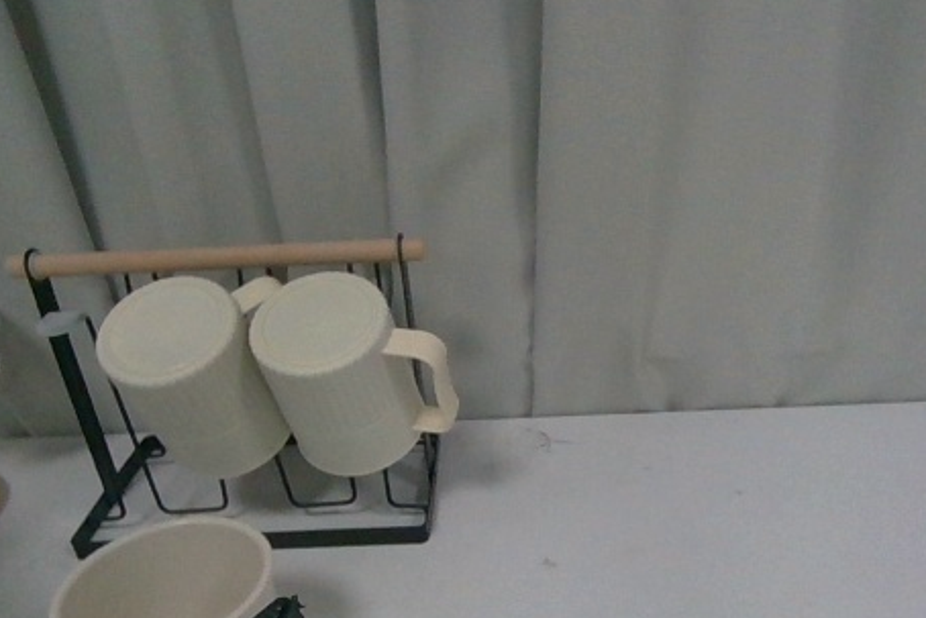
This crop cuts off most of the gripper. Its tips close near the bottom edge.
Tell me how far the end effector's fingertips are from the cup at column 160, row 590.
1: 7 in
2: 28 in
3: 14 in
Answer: 3: 14 in
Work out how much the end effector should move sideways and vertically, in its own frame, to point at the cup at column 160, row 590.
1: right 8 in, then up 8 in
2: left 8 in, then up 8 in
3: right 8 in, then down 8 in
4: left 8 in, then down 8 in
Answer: 4: left 8 in, then down 8 in
